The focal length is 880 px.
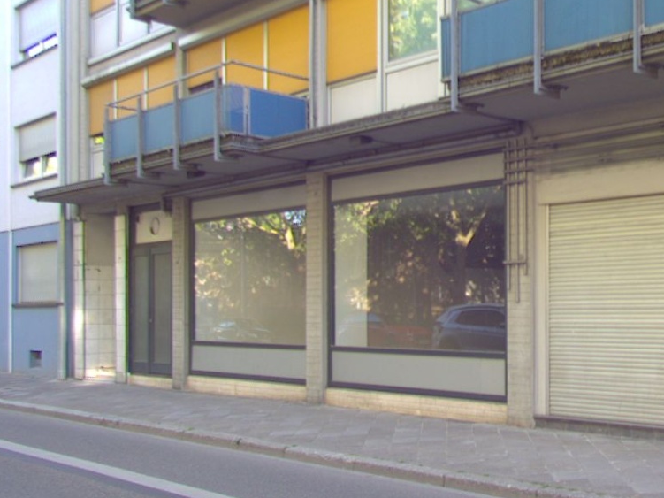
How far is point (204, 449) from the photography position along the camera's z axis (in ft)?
35.2

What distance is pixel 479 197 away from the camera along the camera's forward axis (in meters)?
12.3

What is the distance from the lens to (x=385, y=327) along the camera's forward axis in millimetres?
19371

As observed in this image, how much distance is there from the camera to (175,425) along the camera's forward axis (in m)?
12.4

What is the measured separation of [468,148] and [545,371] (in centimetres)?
293

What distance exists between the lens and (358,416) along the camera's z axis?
472 inches

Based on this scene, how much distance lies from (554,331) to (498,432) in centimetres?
134

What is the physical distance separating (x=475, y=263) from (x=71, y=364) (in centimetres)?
923

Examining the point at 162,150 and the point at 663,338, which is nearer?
the point at 663,338

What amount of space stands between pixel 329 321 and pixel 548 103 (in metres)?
5.18

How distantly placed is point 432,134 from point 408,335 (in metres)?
9.11

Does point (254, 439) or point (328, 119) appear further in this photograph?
point (328, 119)

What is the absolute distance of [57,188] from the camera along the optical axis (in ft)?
68.0

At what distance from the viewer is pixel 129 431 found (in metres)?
12.7

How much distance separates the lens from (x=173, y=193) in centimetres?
1680

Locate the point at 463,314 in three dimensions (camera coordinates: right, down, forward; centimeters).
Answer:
(315, 152, 2087)

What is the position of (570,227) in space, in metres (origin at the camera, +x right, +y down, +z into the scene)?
(2.72, -0.24, 9.83)

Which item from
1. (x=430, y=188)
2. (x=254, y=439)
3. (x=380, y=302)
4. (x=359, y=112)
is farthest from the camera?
(x=380, y=302)

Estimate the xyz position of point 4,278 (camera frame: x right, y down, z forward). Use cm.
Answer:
(-772, 73, 2306)

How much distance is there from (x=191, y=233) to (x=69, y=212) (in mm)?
4729

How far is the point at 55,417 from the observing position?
1470 centimetres

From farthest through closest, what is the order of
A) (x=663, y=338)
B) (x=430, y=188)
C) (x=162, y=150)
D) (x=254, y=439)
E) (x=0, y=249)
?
(x=0, y=249) > (x=162, y=150) > (x=430, y=188) > (x=254, y=439) > (x=663, y=338)

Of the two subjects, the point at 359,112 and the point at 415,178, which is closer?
the point at 415,178
